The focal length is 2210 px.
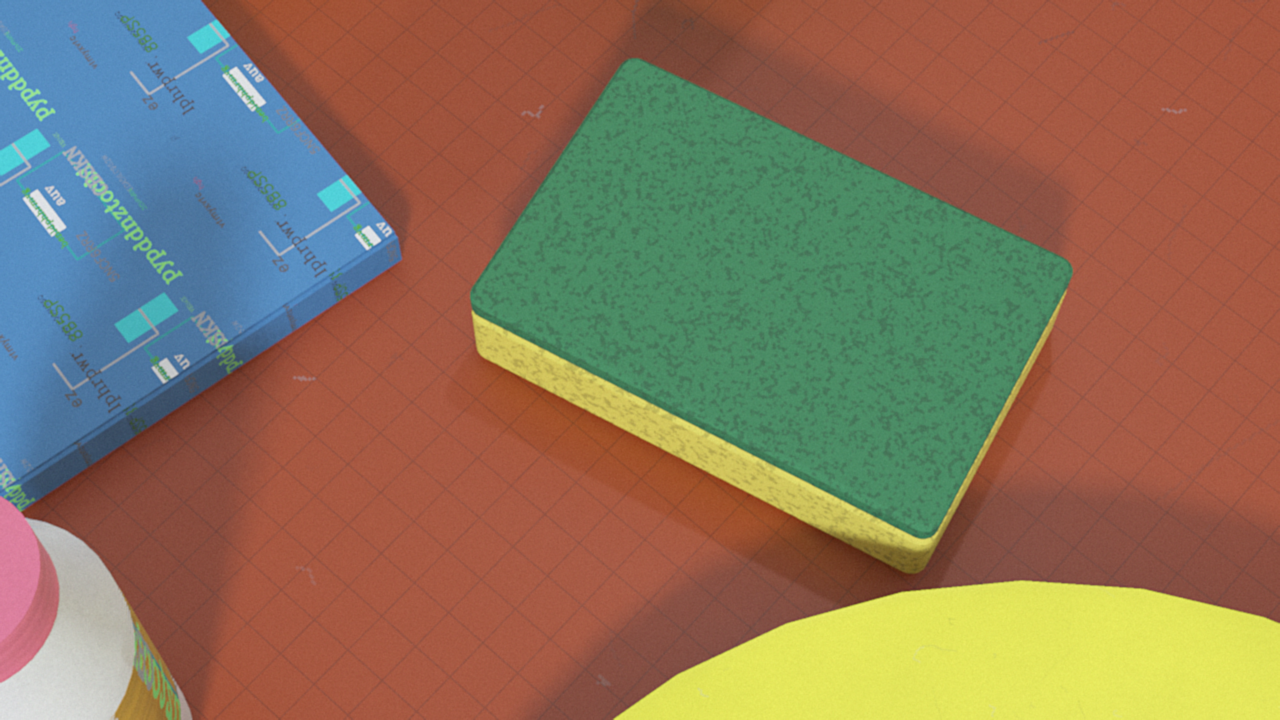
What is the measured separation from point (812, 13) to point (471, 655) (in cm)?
16.8

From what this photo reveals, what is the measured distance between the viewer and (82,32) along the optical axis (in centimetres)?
48.4

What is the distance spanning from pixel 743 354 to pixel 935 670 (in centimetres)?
7.2

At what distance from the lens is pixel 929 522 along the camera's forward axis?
1.374 ft

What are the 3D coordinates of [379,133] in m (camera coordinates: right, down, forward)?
(-0.057, -0.050, 0.486)

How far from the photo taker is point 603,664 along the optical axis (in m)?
0.433

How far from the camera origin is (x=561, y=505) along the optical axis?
1.469 feet

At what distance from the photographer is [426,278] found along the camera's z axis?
1.543 feet

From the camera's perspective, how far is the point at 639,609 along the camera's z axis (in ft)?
1.437

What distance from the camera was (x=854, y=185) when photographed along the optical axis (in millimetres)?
451

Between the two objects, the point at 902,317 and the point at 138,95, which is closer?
the point at 902,317

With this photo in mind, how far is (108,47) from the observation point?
1.583 feet

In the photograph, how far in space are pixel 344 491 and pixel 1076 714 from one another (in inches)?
5.96

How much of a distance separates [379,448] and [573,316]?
51 millimetres

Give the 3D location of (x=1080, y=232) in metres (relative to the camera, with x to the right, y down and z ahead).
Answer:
(0.095, -0.027, 0.476)

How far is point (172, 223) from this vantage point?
46.3cm

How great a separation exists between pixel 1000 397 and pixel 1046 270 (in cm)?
3.0

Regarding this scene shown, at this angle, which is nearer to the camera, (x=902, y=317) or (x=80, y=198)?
(x=902, y=317)

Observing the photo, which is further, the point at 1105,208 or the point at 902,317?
the point at 1105,208

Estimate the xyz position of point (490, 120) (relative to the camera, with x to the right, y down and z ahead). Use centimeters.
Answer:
(-3.3, -5.3, 48.8)

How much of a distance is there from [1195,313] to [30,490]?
244 mm
